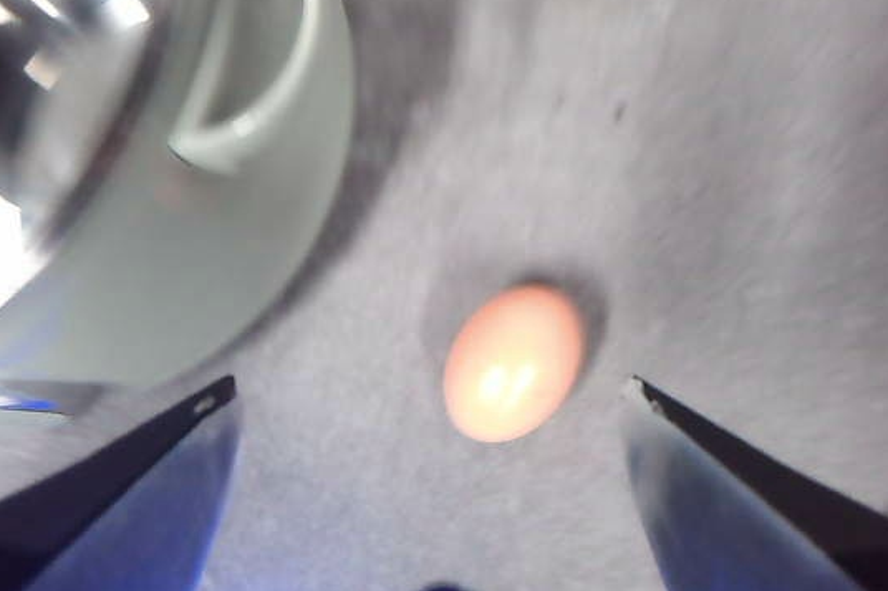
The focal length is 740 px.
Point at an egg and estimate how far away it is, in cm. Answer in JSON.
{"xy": [516, 356], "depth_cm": 25.4}
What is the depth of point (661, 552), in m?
0.082
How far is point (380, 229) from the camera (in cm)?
31.6
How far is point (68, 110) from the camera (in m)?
0.339
